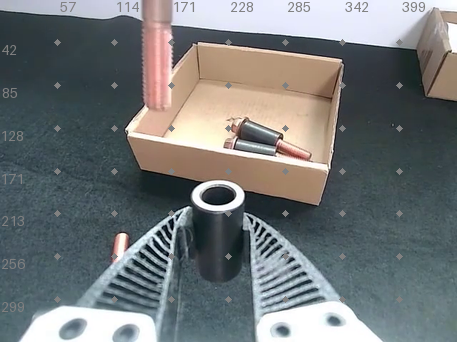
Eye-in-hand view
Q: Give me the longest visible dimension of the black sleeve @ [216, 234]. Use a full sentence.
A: The span of the black sleeve @ [216, 234] along its longest direction is 3.9 cm.
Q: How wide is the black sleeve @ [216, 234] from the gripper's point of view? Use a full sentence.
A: Width-wise, the black sleeve @ [216, 234] comes in at 1.9 cm.
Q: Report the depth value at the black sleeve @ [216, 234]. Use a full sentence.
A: The range from the camera to the black sleeve @ [216, 234] is 11.2 cm.
